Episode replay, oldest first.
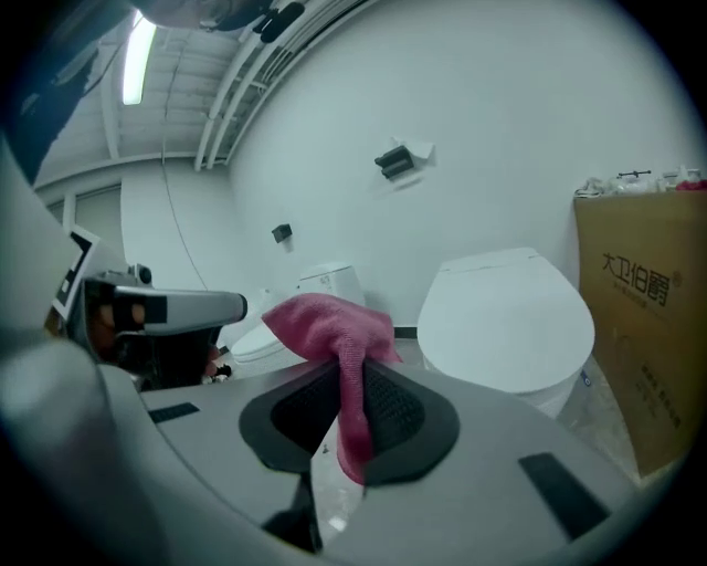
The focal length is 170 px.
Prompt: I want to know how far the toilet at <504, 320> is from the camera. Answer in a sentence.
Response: The depth at the toilet at <504, 320> is 24.1 cm.

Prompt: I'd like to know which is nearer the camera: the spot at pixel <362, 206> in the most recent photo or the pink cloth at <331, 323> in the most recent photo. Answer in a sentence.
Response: When the spot at pixel <362, 206> in the most recent photo and the pink cloth at <331, 323> in the most recent photo are compared by distance to the camera, the closer is the pink cloth at <331, 323> in the most recent photo.

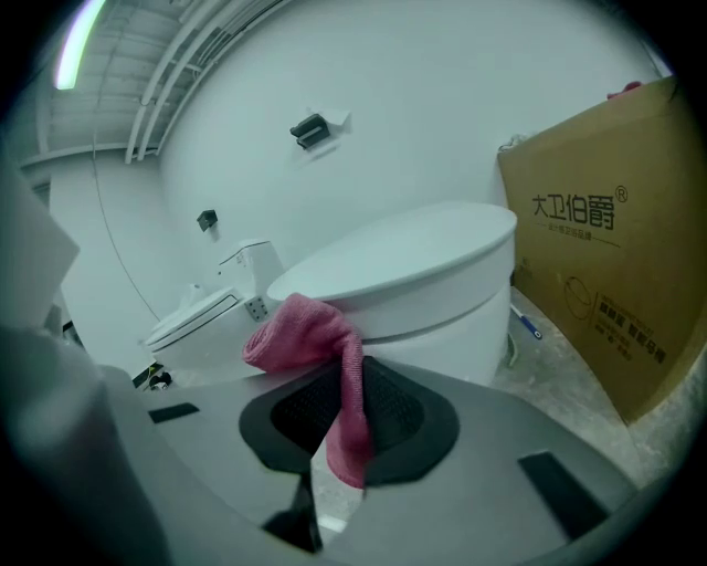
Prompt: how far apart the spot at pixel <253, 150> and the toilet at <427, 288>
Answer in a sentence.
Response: Measured in 3D, the distance from the spot at pixel <253, 150> to the toilet at <427, 288> is 126.1 cm.

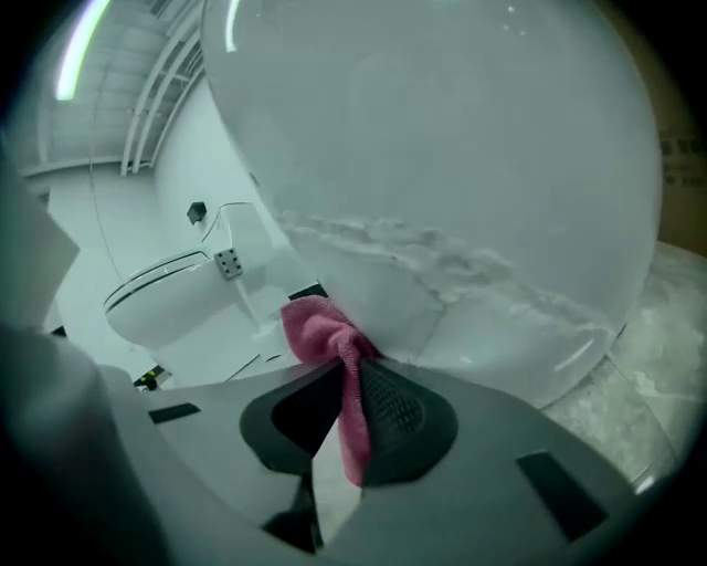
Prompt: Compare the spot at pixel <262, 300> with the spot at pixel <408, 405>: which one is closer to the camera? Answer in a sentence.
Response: Between the spot at pixel <262, 300> and the spot at pixel <408, 405>, the lens is nearest to the spot at pixel <408, 405>.

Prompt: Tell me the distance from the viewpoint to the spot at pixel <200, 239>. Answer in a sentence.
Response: The distance from the camera to the spot at pixel <200, 239> is 109.3 cm.

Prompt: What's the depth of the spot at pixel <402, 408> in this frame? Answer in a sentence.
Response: From the lens, the spot at pixel <402, 408> is about 6.4 cm away.

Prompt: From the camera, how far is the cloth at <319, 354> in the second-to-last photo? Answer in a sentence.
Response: The distance from the camera to the cloth at <319, 354> in the second-to-last photo is 10.6 cm.

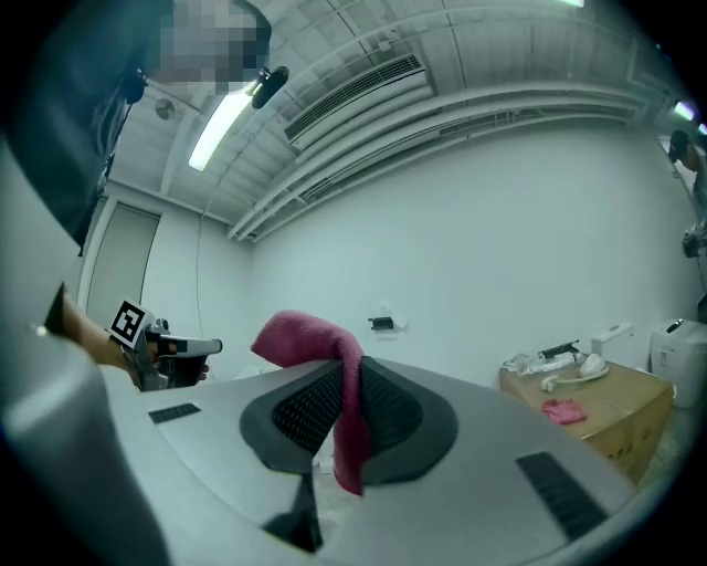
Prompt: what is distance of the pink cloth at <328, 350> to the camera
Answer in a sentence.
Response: The pink cloth at <328, 350> is at a depth of 10.6 cm.

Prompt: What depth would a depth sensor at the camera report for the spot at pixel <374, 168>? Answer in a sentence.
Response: Judging by eye, the spot at pixel <374, 168> is 140.7 cm from the camera.

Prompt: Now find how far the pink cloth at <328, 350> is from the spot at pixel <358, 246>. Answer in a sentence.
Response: The spot at pixel <358, 246> and the pink cloth at <328, 350> are 141.4 cm apart.

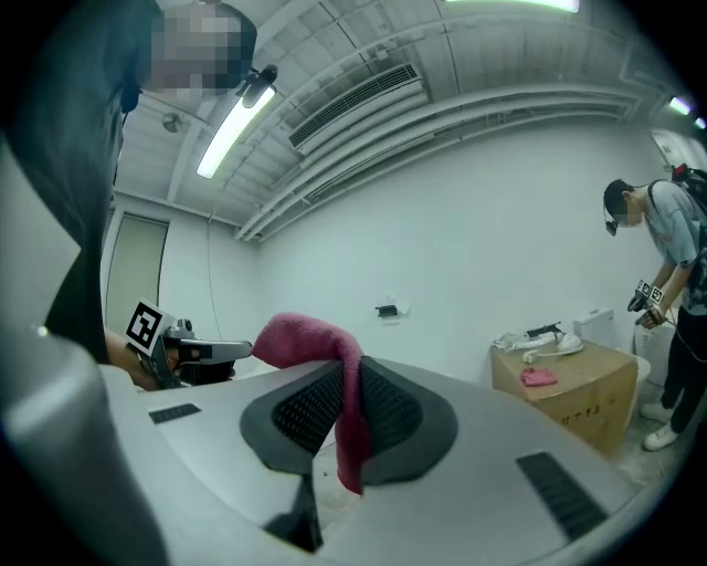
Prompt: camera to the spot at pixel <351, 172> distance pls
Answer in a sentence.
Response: In this image, the depth of the spot at pixel <351, 172> is roughly 160.1 cm.

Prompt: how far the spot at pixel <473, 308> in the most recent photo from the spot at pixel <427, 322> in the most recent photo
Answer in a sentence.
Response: The distance from the spot at pixel <473, 308> in the most recent photo to the spot at pixel <427, 322> in the most recent photo is 36.9 cm.

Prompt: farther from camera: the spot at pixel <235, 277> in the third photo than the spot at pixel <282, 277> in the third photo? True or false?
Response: False.

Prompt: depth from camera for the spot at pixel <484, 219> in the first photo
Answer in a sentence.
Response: The spot at pixel <484, 219> in the first photo appears at a camera distance of 64.5 cm.

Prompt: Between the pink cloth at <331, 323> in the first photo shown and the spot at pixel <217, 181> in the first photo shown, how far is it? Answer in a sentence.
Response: The distance separating the spot at pixel <217, 181> in the first photo shown and the pink cloth at <331, 323> in the first photo shown is roughly 276.4 cm.

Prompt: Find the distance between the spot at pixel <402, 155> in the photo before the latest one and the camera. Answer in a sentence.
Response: The z-distance from the camera to the spot at pixel <402, 155> in the photo before the latest one is 127.7 cm.

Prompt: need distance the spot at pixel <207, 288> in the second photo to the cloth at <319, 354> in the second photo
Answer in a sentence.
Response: The straight-line distance between the spot at pixel <207, 288> in the second photo and the cloth at <319, 354> in the second photo is 186.9 cm.

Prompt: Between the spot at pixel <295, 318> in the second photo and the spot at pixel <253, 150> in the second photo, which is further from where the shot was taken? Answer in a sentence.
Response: Checking the spot at pixel <253, 150> in the second photo against the spot at pixel <295, 318> in the second photo, the farther from the camera turns out to be the spot at pixel <253, 150> in the second photo.

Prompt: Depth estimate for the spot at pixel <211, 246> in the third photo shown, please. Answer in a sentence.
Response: The spot at pixel <211, 246> in the third photo shown sits 63.6 cm from the camera.

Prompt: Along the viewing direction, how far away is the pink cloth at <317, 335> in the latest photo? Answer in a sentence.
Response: The camera's distance to the pink cloth at <317, 335> in the latest photo comes out to 10.8 cm.

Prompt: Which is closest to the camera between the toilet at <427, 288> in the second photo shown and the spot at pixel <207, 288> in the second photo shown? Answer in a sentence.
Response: Comparing the toilet at <427, 288> in the second photo shown and the spot at pixel <207, 288> in the second photo shown, the smaller distance from the camera belongs to the toilet at <427, 288> in the second photo shown.

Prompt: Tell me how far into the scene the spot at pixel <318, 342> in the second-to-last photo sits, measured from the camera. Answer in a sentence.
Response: Measured from the camera, the spot at pixel <318, 342> in the second-to-last photo is 10.8 cm away.

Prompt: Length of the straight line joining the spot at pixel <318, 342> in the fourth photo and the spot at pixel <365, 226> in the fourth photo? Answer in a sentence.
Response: The straight-line distance between the spot at pixel <318, 342> in the fourth photo and the spot at pixel <365, 226> in the fourth photo is 145.8 cm.

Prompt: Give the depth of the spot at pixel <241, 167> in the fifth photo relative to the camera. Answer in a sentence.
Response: The picture puts the spot at pixel <241, 167> in the fifth photo at a depth of 150.1 cm.

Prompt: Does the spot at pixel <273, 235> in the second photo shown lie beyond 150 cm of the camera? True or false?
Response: False.

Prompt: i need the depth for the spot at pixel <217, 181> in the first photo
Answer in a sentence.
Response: From the lens, the spot at pixel <217, 181> in the first photo is about 167.7 cm away.

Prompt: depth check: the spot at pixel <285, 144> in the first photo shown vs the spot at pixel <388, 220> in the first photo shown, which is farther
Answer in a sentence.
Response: Ranking the spot at pixel <285, 144> in the first photo shown and the spot at pixel <388, 220> in the first photo shown by depth, the farther comes out as the spot at pixel <285, 144> in the first photo shown.

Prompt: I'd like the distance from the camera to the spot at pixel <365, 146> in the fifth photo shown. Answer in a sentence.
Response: The spot at pixel <365, 146> in the fifth photo shown is at a depth of 129.3 cm.

